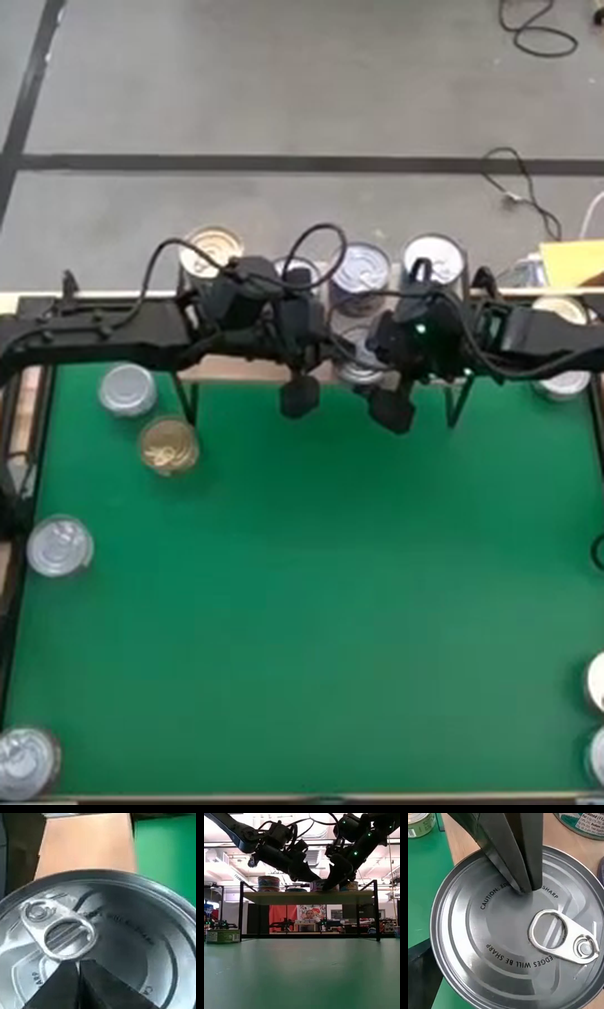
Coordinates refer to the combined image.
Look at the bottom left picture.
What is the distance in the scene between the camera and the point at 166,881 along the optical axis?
1.315ft

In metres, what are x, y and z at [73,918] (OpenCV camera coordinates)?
(-0.010, 0.003, 0.135)

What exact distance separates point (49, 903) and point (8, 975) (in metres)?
0.034

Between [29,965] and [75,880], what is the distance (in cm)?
4.3

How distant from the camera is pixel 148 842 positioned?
0.449 m

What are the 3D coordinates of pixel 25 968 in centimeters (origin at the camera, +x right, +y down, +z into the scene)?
(-2.6, 2.1, 12.3)

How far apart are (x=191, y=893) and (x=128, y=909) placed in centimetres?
26.3

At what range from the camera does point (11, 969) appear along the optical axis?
12.2 cm

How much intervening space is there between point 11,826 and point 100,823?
98 millimetres

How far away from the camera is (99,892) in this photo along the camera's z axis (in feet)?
0.469

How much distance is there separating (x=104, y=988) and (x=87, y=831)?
15.9cm

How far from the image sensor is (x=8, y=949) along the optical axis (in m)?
0.128

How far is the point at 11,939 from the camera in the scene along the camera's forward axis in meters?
0.131

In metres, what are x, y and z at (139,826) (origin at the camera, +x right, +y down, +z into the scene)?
(0.052, -0.111, 0.473)

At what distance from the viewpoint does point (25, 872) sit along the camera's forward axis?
6.63 inches

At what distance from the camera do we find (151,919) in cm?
13.6

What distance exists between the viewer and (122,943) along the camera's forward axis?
13.3cm
